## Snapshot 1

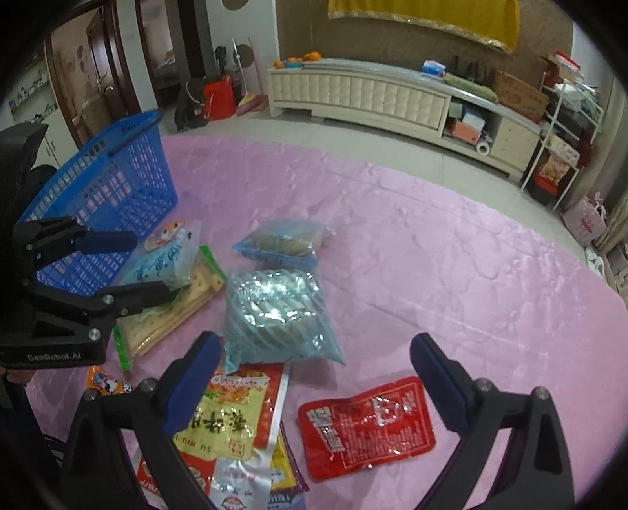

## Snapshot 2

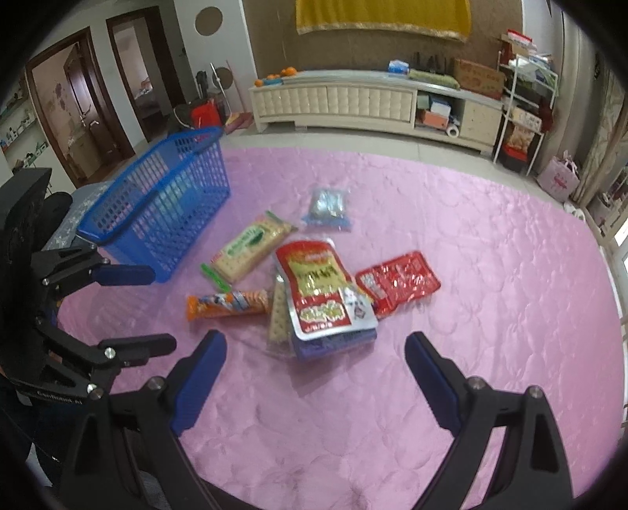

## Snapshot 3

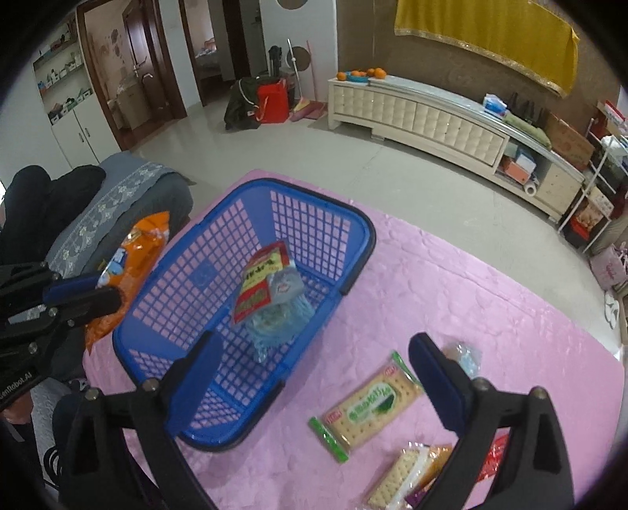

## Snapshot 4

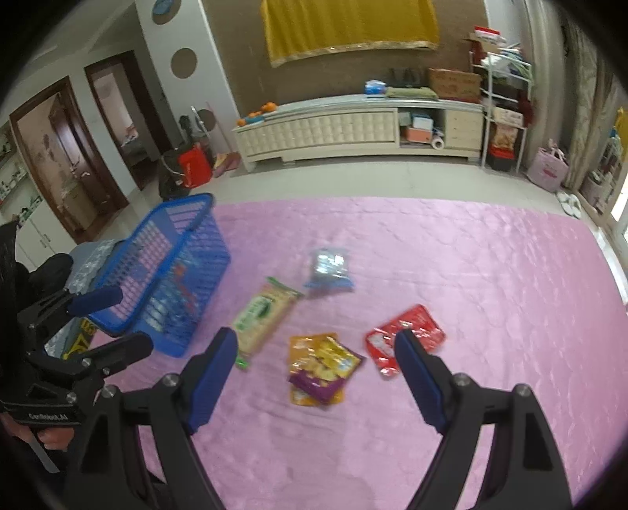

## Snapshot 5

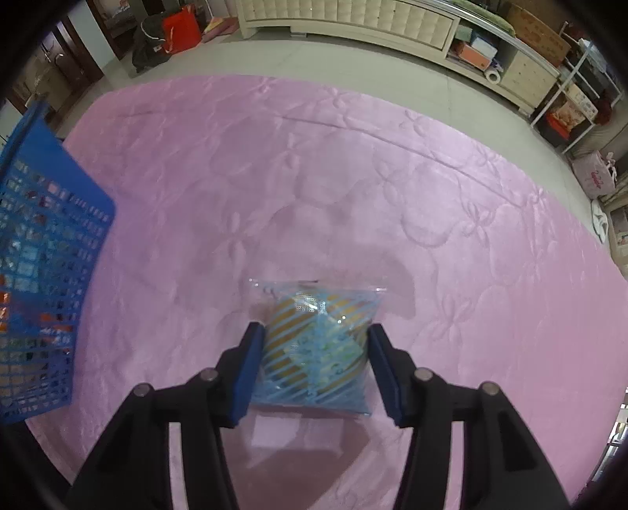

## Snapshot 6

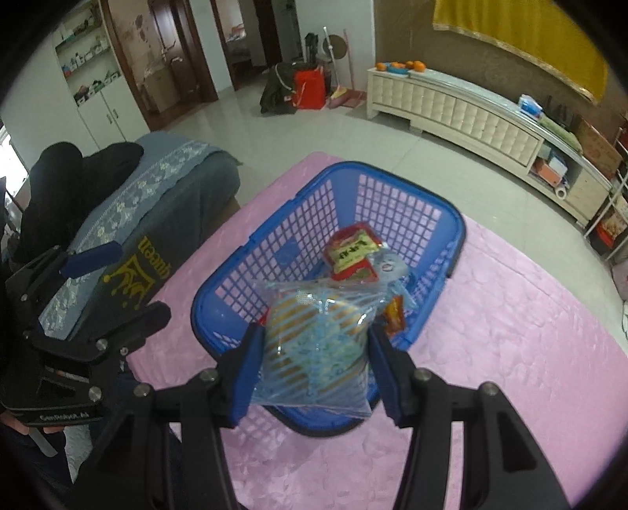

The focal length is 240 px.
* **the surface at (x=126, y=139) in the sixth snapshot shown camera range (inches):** 57.4
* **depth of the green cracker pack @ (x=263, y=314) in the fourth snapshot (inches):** 12.3
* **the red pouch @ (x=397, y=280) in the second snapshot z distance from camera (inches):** 10.3
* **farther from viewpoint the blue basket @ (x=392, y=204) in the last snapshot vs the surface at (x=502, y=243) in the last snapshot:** surface at (x=502, y=243) in the last snapshot
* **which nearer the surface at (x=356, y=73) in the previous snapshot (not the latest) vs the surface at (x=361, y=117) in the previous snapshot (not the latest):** surface at (x=361, y=117) in the previous snapshot (not the latest)
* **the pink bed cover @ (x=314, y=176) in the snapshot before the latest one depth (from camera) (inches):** 6.0
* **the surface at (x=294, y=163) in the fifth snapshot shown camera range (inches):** 6.1
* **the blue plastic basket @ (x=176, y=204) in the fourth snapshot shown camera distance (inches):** 14.8
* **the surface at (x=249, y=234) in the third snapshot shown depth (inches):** 12.5
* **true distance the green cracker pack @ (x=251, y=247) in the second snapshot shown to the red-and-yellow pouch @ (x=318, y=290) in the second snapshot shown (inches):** 5.0
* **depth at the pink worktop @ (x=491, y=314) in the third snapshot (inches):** 11.5
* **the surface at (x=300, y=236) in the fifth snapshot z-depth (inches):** 5.7
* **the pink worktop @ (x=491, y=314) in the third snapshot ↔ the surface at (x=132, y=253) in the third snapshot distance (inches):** 16.6
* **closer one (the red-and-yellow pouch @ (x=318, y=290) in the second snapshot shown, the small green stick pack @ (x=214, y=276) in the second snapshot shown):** red-and-yellow pouch
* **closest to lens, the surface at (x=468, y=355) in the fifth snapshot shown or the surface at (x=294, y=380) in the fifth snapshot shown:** surface at (x=294, y=380) in the fifth snapshot shown
